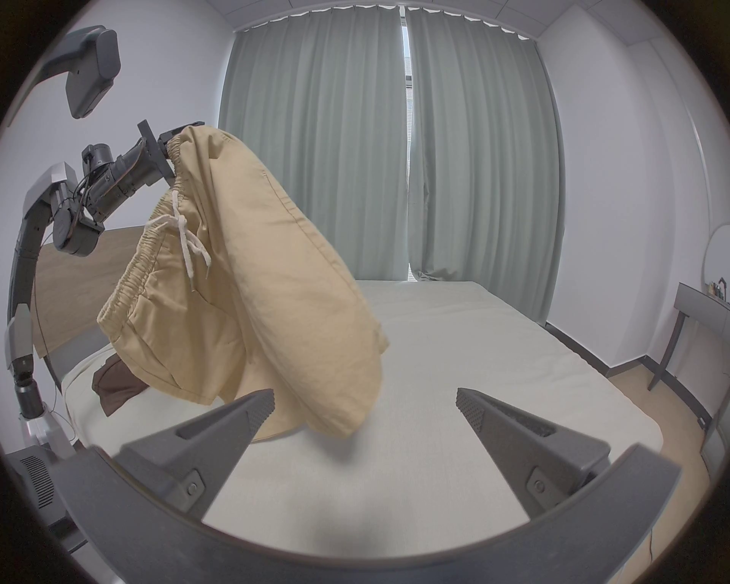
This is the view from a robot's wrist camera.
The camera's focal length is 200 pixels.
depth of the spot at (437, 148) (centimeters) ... 110.0
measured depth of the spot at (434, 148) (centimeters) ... 111.4
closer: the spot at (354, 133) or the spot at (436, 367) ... spot at (436, 367)
